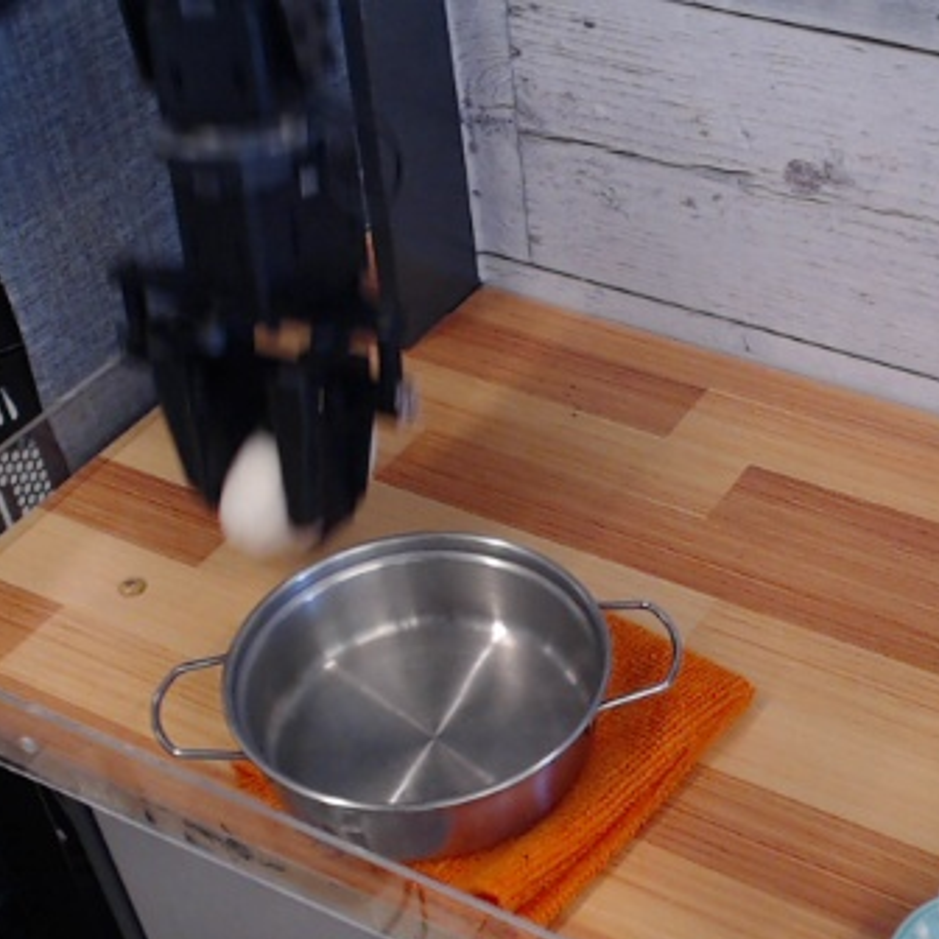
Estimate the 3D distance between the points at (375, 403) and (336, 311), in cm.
2.6
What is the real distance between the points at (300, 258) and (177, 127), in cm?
4.6
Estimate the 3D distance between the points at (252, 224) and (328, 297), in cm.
2.9
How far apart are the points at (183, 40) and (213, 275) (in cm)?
6.1
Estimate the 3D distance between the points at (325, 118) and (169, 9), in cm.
5.0
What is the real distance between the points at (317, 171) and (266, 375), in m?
0.057
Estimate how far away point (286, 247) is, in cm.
45.2
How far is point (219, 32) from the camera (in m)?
0.417
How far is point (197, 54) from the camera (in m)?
0.421
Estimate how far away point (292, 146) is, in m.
0.435
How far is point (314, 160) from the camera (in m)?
0.452
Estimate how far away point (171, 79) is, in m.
0.424
